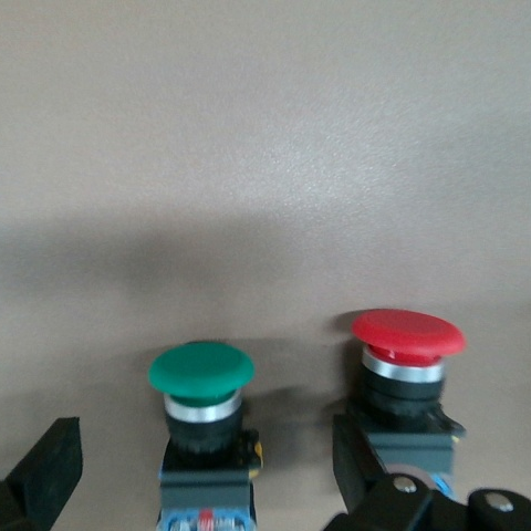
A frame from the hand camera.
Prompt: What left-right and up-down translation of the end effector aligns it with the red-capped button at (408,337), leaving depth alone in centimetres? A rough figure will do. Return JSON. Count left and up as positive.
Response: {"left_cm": -7, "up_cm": 4}

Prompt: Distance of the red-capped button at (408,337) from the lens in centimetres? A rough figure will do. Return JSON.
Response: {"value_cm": 15}

